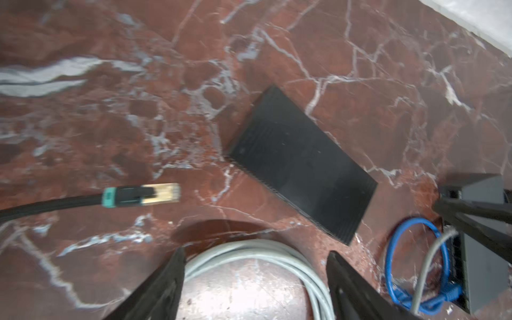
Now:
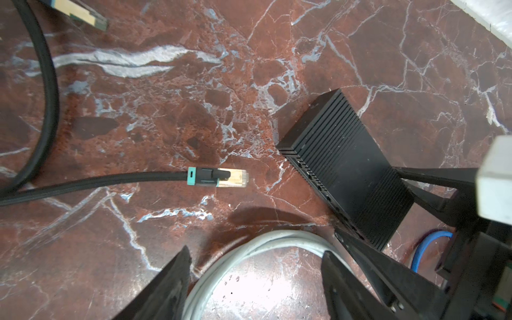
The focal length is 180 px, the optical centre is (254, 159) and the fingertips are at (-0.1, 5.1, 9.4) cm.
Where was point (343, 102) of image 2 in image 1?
[281, 97]
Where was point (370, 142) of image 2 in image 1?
[320, 135]
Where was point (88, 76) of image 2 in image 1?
out of view
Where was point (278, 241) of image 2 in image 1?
[230, 254]
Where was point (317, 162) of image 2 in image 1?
[262, 164]
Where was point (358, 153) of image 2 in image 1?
[307, 149]
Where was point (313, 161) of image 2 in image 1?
[256, 163]
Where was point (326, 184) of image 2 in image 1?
[275, 185]
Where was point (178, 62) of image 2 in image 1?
[91, 74]
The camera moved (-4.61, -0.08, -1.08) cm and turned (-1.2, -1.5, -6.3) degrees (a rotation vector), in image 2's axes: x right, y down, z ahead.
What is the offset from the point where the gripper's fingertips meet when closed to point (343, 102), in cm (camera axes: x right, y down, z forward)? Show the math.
Same point in image 1: (281, 97)
Lens distortion: small
Without the rotation = (281, 97) rotated by (1.2, 1.5, 6.3) degrees = (293, 96)
Shift in x = 293 − 343 = -50 px
Pixels from centre = 293 − 254 = 39 px
Depth = (focal length × move right − pixels from centre × move ahead) / shift = (180 × (-4.61) − 39 × (-1.08)) / (-50) = (-829.8 − (-42.12)) / (-50) = -787.68 / (-50) = 15.8 cm
Right of the camera ≈ 7.7 cm
Down from the camera ≈ -4.7 cm
Offset = (right, down, depth) − fingertips = (7.7, -4.7, 15.8) − (-0.1, 5.1, 9.4) = (7.8, -9.8, 6.4) cm
Would the fingertips close on that exact spot? no
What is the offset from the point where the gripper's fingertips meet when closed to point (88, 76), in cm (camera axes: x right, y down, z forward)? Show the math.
Same point in image 1: out of view, so can't triangulate
Depth by eye ≈ 12.4 cm
Right of the camera ≈ -11.5 cm
Down from the camera ≈ -5.4 cm
Offset = (right, down, depth) − fingertips = (-11.5, -5.4, 12.4) − (-0.1, 5.1, 9.4) = (-11.4, -10.5, 3.0) cm
Would the fingertips close on that exact spot? no
